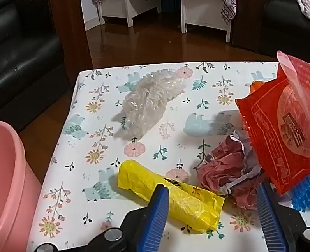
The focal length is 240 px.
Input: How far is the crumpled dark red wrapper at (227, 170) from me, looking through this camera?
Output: The depth is 19.2 centimetres.
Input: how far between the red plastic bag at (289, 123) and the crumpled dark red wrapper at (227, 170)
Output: approx 6.5 centimetres
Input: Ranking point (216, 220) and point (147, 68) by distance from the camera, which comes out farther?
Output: Point (147, 68), it's more distant.
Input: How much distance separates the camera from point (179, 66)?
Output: About 34.7 centimetres.
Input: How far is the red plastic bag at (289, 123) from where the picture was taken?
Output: Close to 15.9 centimetres.
